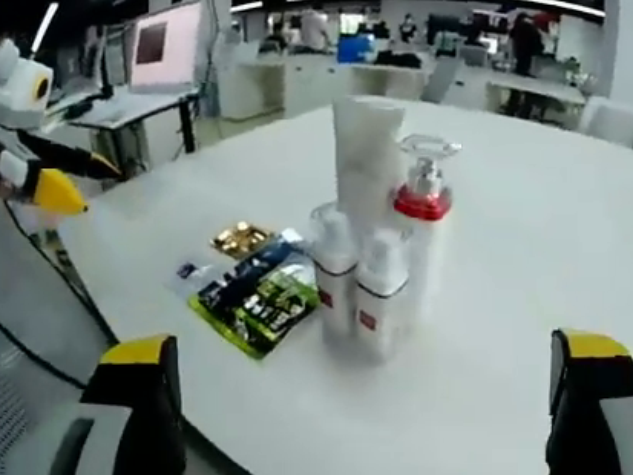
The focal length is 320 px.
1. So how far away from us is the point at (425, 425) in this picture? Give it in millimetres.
Roughly 199 millimetres.
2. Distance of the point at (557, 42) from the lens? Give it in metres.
About 3.151 metres.
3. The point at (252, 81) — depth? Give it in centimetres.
About 367.4 centimetres from the camera.
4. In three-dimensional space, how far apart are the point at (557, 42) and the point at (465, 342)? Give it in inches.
Close to 208.8 inches.
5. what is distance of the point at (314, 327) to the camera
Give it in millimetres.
Looks like 292 millimetres.
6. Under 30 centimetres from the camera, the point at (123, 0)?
No
